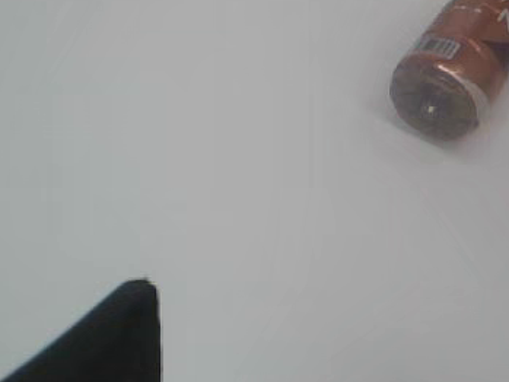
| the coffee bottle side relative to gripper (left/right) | Right |
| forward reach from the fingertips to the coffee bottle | 28.0 centimetres |
